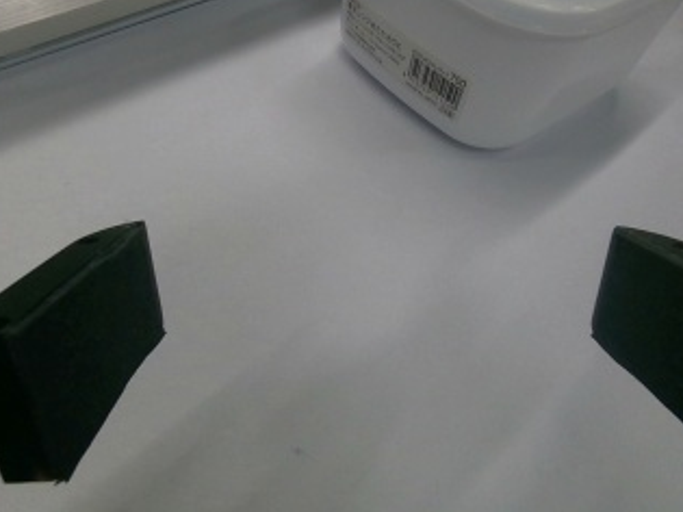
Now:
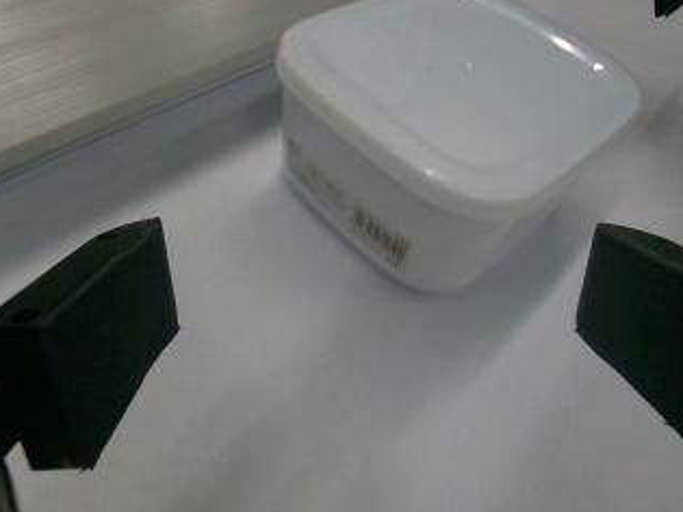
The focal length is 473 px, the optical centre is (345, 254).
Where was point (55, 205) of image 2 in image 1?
[125, 63]
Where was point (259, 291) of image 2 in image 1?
[315, 140]
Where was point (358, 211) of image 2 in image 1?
[415, 59]
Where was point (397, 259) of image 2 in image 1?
[452, 106]
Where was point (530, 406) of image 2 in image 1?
[586, 252]
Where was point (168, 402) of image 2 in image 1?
[227, 220]
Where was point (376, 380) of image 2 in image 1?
[428, 218]
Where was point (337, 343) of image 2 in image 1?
[390, 186]
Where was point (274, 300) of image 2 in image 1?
[329, 148]
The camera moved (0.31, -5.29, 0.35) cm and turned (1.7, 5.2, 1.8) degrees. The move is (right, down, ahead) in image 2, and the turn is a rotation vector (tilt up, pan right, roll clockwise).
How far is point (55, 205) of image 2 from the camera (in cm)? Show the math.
In image 1: (125, 63)
Lens distortion: small
With the camera's turn undone = (125, 63) rotated by (-1.7, -5.2, -1.8) degrees = (67, 78)
Shift in y = 78 − 205 = -127 px
Pixels from centre = 78 − 254 = -176 px
Depth = (focal length × move down − pixels from centre × move ahead) / shift = (473 × (-5.29) − (-176) × 0.35) / (-127) = (-2502.17 − (-61.6)) / (-127) = -2440.57 / (-127) = 19.2 cm
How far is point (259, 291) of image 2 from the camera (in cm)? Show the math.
In image 1: (315, 140)
Lens distortion: small
With the camera's turn undone = (315, 140) rotated by (-1.7, -5.2, -1.8) degrees = (269, 155)
Shift in y = 155 − 291 = -136 px
Pixels from centre = 155 − 254 = -99 px
Depth = (focal length × move down − pixels from centre × move ahead) / shift = (473 × (-5.29) − (-99) × 0.35) / (-136) = (-2502.17 − (-34.65)) / (-136) = -2467.52 / (-136) = 18.1 cm
